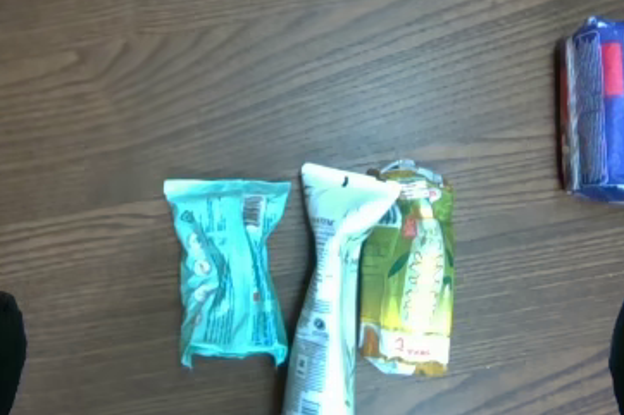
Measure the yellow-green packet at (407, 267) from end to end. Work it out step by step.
Physical size: about 13.8 cm
Endpoints: (407, 161), (407, 374)
Size in pixels = 374 - 161 = 213 px
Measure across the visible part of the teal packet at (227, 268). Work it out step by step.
Physical size: about 11.6 cm
Endpoints: (227, 181), (227, 357)
Size in pixels = 357 - 181 = 176 px
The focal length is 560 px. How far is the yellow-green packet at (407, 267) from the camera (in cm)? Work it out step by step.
Depth = focal length * physical size / size in pixels = 560 * 13.8 / 213 = 36.3 cm
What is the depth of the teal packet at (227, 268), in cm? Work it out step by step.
Depth = focal length * physical size / size in pixels = 560 * 11.6 / 176 = 36.9 cm
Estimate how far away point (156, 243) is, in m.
0.405
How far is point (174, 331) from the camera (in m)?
0.395
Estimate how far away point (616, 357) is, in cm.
8.5
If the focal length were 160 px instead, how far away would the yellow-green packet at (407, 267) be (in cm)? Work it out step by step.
Depth = focal length * physical size / size in pixels = 160 * 13.8 / 213 = 10.4 cm
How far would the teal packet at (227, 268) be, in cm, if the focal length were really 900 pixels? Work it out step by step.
Depth = focal length * physical size / size in pixels = 900 * 11.6 / 176 = 59.3 cm
